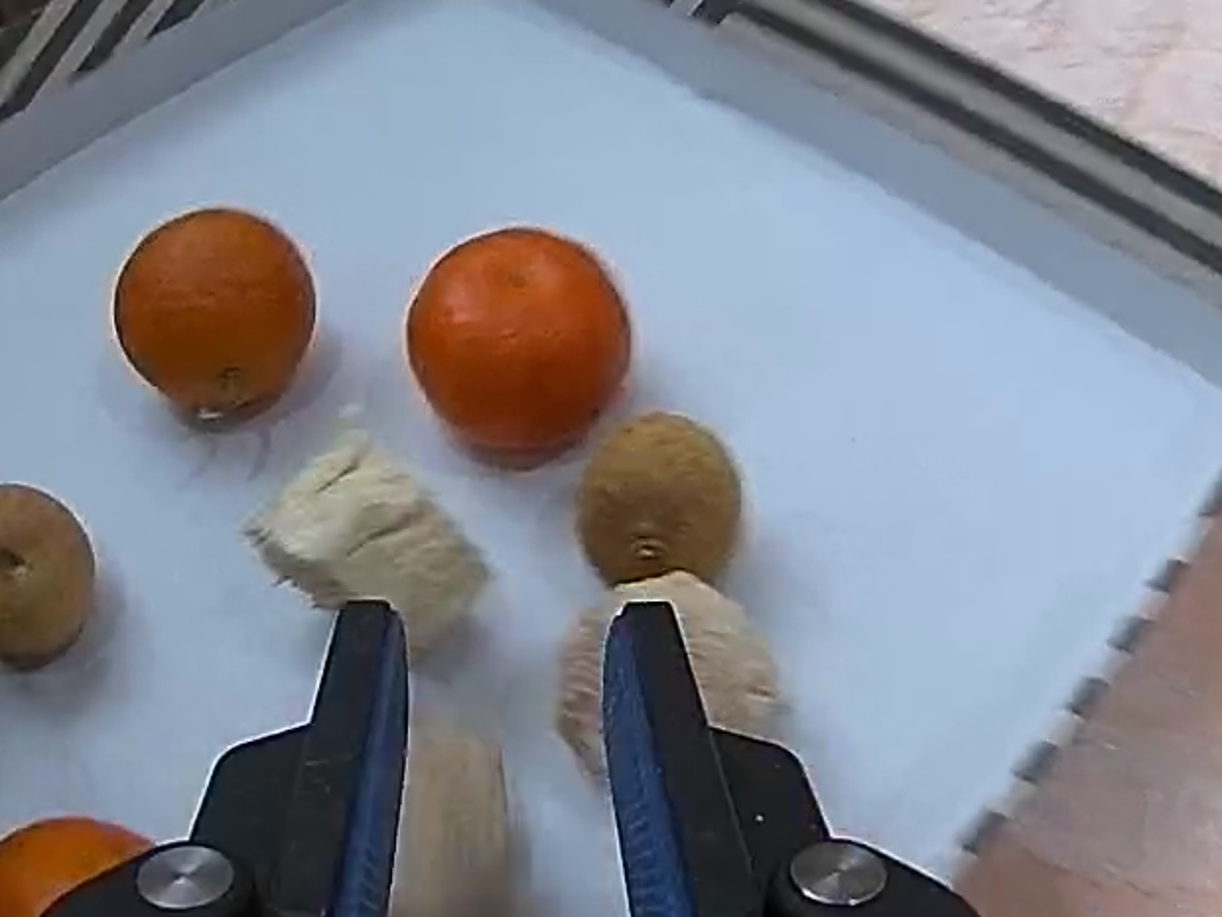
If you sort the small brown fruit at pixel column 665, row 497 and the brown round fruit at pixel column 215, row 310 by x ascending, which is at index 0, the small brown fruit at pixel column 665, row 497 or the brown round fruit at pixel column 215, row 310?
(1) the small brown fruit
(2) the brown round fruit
(2)

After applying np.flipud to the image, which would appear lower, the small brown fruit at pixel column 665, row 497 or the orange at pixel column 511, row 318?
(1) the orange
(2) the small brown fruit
(1)

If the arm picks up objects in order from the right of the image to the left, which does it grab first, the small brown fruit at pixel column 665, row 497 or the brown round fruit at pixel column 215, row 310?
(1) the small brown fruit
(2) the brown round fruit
(1)

